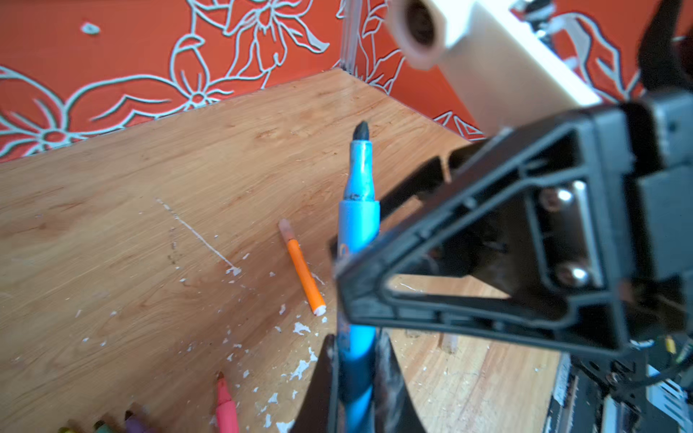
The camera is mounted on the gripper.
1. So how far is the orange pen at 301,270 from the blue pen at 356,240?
Estimated: 239 millimeters.
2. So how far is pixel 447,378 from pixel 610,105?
Estimated: 277 millimeters.
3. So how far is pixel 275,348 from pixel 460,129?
Estimated: 645 millimeters.
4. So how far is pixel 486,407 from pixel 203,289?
Estimated: 328 millimeters.
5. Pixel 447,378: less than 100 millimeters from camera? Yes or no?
No.
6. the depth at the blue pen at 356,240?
Its depth is about 79 millimeters.
